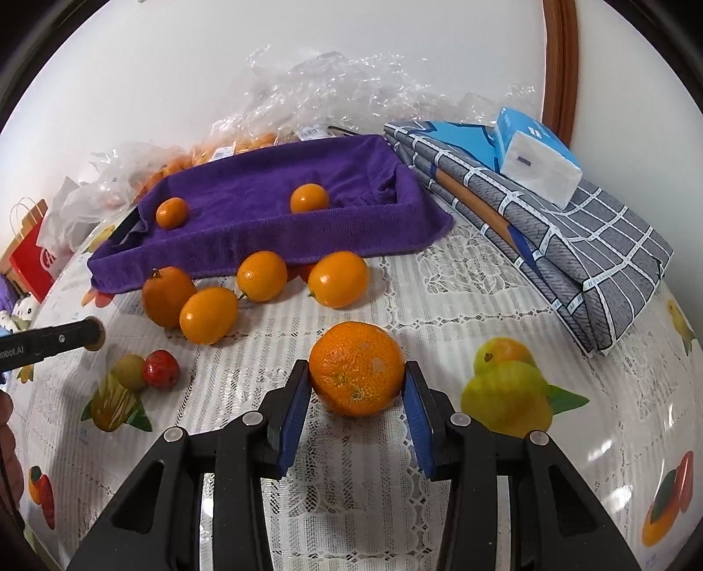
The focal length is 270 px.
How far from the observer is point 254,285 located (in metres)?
0.157

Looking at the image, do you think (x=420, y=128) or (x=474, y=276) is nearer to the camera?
(x=474, y=276)

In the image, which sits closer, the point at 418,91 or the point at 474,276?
the point at 474,276

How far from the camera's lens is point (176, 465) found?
48mm

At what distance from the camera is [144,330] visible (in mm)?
160

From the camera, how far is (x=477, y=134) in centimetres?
29.6

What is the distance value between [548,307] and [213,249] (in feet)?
0.785

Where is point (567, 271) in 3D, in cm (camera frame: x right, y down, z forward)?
(12.8, -1.7, 12.7)

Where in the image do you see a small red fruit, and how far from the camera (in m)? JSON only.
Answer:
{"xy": [161, 369], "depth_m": 0.121}

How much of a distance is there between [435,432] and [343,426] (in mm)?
56

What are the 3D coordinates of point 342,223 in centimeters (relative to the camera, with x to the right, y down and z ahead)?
(-0.9, -4.9, 17.2)

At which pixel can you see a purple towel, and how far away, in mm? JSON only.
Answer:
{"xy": [273, 229], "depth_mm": 171}

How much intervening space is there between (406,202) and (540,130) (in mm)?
205

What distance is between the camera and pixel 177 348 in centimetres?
14.8

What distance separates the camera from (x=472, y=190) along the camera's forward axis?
0.626ft

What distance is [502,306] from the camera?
154mm

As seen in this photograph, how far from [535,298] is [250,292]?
0.188 metres

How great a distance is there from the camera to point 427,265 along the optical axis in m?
0.182

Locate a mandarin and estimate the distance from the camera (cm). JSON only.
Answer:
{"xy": [357, 368], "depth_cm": 10.0}

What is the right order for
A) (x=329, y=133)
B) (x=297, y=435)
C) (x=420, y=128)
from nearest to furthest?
(x=297, y=435)
(x=420, y=128)
(x=329, y=133)
